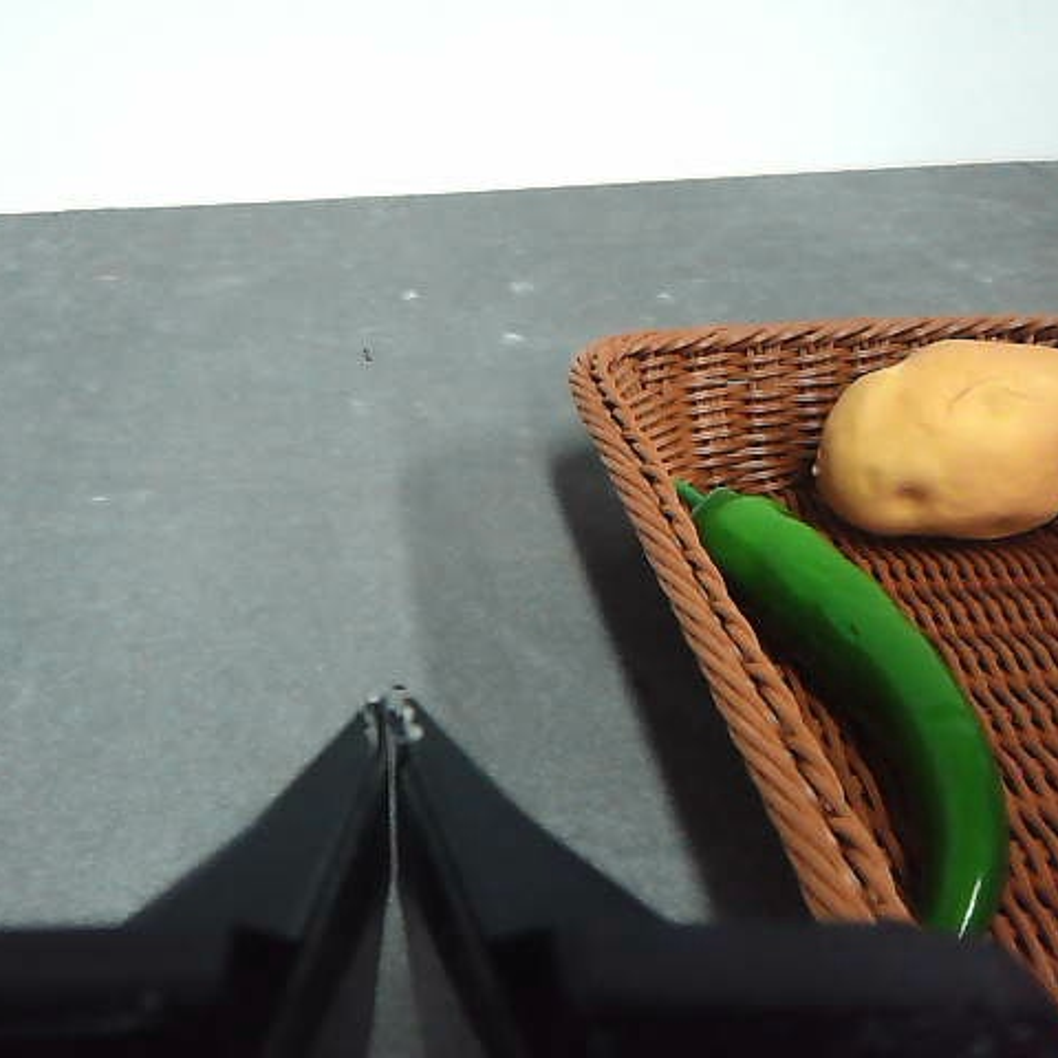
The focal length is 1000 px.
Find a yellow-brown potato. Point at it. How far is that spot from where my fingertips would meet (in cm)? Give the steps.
Where the fingertips would meet: pixel (390, 732), depth ~ 13.3 cm
Yellow-brown potato: pixel (955, 441), depth ~ 30.3 cm
Ahead = object depth - fingertip depth = 30.3 - 13.3 = 17.0 cm
Right of the fingertips ~ 17.0 cm
Down from the fingertips ~ -5.4 cm
Distance = sqrt(ahead**2 + right**2 + down**2) = sqrt(17.0**2 + 17.0**2 + (-5.4)**2) = 24.6 cm
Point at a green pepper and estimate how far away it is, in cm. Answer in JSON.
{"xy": [867, 660], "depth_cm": 25.8}
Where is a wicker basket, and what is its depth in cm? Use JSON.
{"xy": [710, 406], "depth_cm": 37.3}
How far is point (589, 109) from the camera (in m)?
0.713
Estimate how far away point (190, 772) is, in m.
0.281
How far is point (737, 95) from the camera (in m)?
0.718
